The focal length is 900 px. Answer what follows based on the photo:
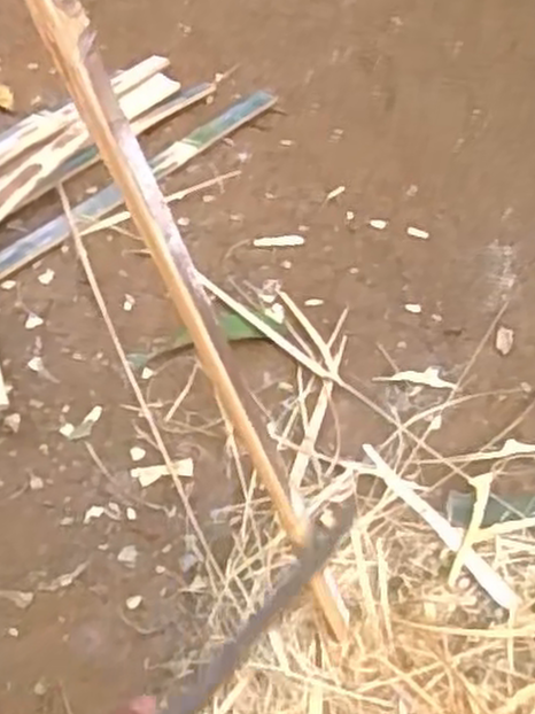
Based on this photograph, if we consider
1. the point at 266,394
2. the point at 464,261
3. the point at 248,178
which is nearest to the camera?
the point at 266,394

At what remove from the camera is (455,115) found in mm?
1132

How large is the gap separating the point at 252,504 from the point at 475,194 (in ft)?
1.565

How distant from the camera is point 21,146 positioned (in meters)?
1.078

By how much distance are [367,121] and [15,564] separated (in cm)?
67.6

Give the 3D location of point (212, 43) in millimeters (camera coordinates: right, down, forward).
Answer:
(-77, -446, 1266)

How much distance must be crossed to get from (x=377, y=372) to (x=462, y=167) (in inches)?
13.61

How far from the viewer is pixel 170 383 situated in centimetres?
84.0

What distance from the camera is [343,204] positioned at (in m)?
1.017

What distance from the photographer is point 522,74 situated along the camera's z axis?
1.202 meters

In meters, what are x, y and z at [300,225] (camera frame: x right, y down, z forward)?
(0.037, -0.148, 0.998)

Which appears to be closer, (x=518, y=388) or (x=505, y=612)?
(x=505, y=612)

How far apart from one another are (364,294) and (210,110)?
1.334 ft

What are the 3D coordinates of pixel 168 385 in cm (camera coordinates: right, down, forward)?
(-9.1, 2.6, 84.2)

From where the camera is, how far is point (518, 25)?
1.288m

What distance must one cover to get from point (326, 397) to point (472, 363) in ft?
0.482

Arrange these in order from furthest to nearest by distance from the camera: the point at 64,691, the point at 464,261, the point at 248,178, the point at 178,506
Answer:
the point at 248,178 > the point at 464,261 > the point at 178,506 > the point at 64,691

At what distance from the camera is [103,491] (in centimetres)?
77.8

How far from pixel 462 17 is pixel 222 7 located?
1.181 ft

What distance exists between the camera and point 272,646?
2.148 ft

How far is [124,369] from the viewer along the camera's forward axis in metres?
0.861

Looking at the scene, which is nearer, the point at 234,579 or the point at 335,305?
the point at 234,579

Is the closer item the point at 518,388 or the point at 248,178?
the point at 518,388
